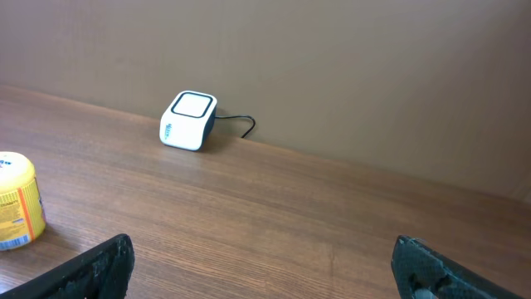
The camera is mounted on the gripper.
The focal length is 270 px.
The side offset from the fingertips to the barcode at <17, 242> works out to 10.1 in left.
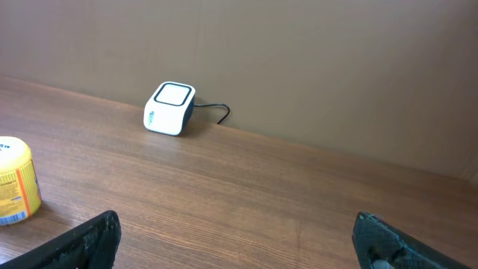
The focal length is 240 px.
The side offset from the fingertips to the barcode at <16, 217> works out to 10.1 in left.
